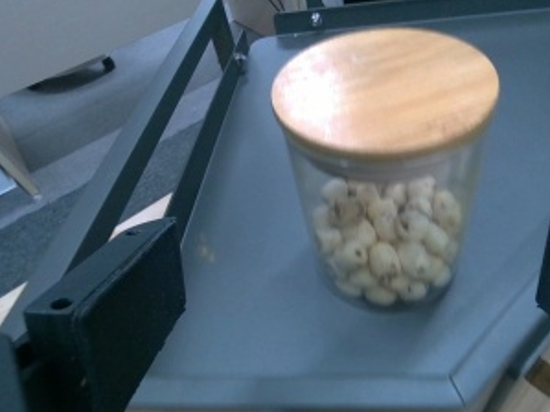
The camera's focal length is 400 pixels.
1. Can you tell how far the point at x=120, y=83 is from the camera? Report lengths in feet. Round it. Use a full sentence.
The distance between the lens and the point at x=120, y=83 is 7 ft.
2. Can you tell how far the point at x=2, y=273 is from the camera? Report lengths in feet. Round it. Use a full sentence.
The distance between the lens and the point at x=2, y=273 is 4 ft.
3. Can you tell how far the point at x=26, y=175 is from the camera? Report lengths in feet. Round it. Use a full sentence.
The distance between the lens and the point at x=26, y=175 is 5 ft.
4. Can you tell how far the point at x=21, y=114 is from the camera? Report lengths in feet. Round it. Use a full sentence.
The distance between the lens and the point at x=21, y=114 is 6 ft.
5. How much distance lies between the point at x=21, y=114 and the point at x=81, y=390, point to point? Report lengths in feet. Round it. Use a full sentence.
In the real scene, the point at x=21, y=114 and the point at x=81, y=390 are separated by 7 ft, point to point.
6. Which is further into the scene, the point at x=390, y=15 or the point at x=81, y=390? Use a full sentence.
Of the two, the point at x=390, y=15 and the point at x=81, y=390, the farther is the point at x=390, y=15.
7. What is the Euclidean distance between the point at x=2, y=273 and the point at x=63, y=376? Report lengths in feet. Round it. Use a full sentence.
The Euclidean distance from the point at x=2, y=273 to the point at x=63, y=376 measures 5 ft.
